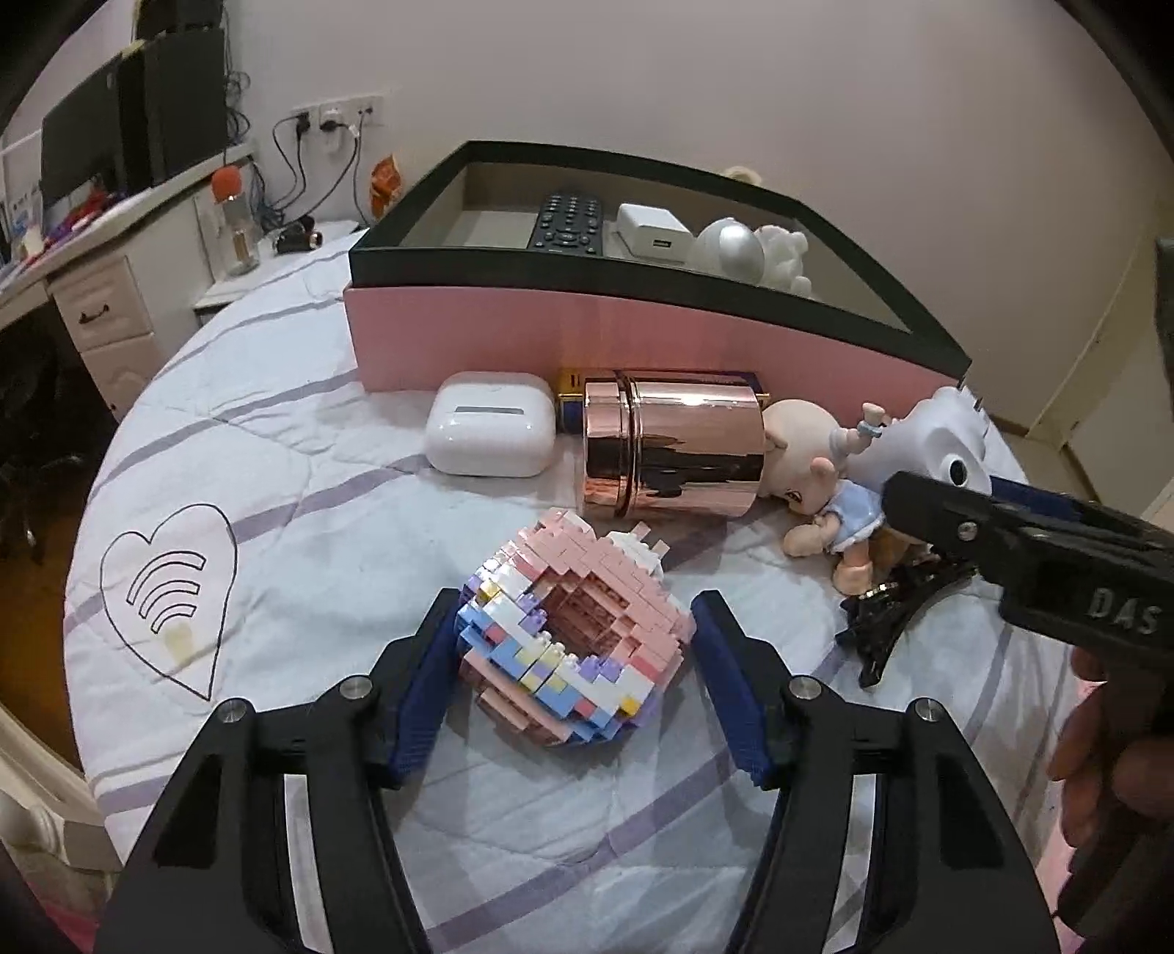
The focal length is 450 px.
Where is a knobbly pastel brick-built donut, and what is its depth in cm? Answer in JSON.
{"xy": [573, 624], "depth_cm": 11.1}
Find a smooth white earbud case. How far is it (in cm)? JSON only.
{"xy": [489, 434], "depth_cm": 13.5}
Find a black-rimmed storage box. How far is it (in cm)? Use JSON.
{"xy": [646, 344], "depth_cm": 15.6}
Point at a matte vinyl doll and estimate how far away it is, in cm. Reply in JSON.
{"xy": [821, 483], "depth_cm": 13.5}
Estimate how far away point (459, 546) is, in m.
0.127
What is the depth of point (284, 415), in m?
0.146
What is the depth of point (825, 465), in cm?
13.2
